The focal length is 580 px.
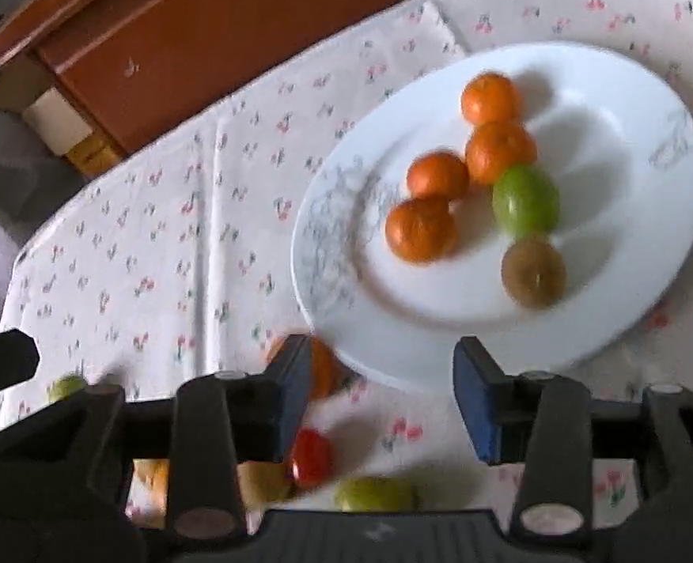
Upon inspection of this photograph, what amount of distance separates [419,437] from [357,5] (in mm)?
323

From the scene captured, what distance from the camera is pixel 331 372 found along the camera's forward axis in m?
0.255

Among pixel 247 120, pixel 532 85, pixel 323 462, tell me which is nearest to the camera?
pixel 323 462

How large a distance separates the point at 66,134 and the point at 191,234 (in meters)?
0.334

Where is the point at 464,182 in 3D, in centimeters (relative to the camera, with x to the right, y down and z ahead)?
(5.4, -4.5, 26.4)

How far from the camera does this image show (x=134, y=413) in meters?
0.090

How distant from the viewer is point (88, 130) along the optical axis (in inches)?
23.54

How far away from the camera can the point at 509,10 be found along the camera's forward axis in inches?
13.76

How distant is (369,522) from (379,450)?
0.582 ft

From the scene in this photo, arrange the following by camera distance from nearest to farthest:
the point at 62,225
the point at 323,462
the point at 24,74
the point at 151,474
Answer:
the point at 323,462 < the point at 151,474 < the point at 62,225 < the point at 24,74

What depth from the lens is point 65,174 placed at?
652mm

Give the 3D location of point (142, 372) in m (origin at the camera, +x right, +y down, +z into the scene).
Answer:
(-0.119, 0.055, 0.328)

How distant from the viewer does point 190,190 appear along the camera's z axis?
0.409 m

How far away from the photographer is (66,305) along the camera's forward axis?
411mm

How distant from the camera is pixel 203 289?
0.342m

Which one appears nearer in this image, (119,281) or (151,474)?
(151,474)

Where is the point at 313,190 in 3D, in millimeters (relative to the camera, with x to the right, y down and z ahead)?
(-18, -49, 319)

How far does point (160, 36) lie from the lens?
406 millimetres

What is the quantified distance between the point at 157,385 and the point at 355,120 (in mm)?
200

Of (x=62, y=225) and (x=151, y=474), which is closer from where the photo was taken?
(x=151, y=474)

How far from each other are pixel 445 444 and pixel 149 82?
0.368 metres

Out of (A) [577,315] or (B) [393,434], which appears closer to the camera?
(A) [577,315]

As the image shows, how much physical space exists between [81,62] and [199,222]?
0.588 ft
